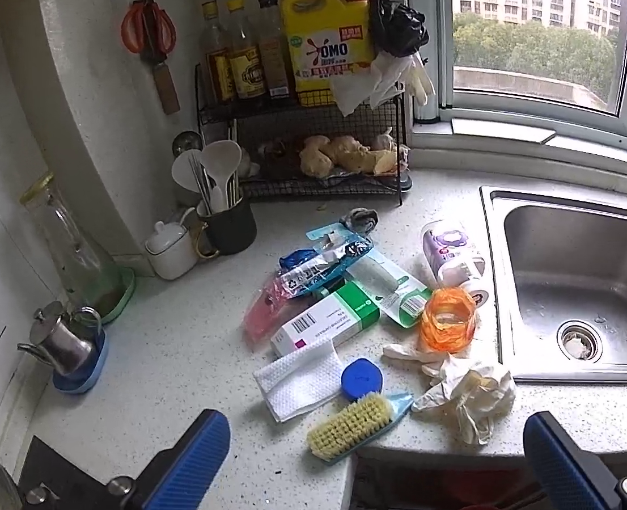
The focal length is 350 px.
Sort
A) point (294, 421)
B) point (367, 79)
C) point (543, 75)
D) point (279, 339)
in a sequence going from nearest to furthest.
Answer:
point (294, 421), point (279, 339), point (367, 79), point (543, 75)

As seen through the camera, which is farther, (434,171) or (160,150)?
(434,171)

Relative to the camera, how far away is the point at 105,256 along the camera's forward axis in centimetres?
53.1

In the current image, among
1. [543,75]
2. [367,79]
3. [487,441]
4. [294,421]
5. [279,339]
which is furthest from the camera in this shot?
[543,75]

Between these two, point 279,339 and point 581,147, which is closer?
point 279,339

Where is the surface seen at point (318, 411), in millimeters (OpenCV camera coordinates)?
(2, 167, 347)

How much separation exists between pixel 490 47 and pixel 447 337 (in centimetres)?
64.2

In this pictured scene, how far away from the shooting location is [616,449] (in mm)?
214

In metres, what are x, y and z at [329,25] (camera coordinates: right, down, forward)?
(0.007, -0.377, 0.478)

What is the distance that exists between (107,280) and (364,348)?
1.494 ft

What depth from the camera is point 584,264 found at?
0.58 metres

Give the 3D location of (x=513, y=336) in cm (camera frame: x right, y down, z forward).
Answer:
(24.1, 9.5, 36.2)

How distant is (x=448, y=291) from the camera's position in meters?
0.36

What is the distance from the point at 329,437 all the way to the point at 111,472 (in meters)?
0.30

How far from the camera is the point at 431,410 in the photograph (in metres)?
0.31

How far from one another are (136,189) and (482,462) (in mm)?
651

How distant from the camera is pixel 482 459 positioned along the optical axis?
27.0cm

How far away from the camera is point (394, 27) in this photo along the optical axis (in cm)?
44.7

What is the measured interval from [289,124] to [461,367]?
55.5cm

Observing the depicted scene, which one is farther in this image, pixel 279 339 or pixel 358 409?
pixel 279 339

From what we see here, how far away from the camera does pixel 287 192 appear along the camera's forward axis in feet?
2.15

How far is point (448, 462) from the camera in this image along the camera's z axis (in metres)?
0.29

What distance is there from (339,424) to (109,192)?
0.50 meters
